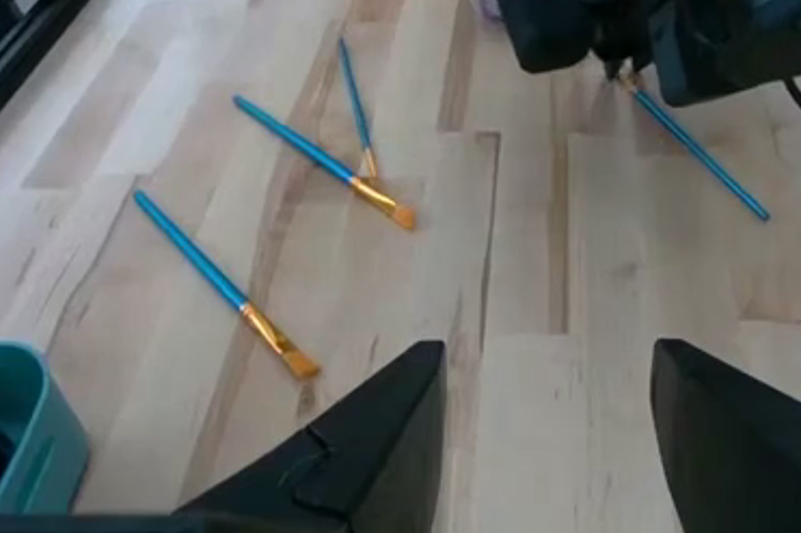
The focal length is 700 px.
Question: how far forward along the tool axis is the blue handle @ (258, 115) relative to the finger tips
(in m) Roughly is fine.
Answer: 0.38 metres forward.

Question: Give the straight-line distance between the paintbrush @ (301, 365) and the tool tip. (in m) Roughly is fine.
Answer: Something like 0.27 metres.

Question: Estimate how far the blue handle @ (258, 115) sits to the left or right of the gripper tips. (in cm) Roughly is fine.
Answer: 17 centimetres left, more or less.

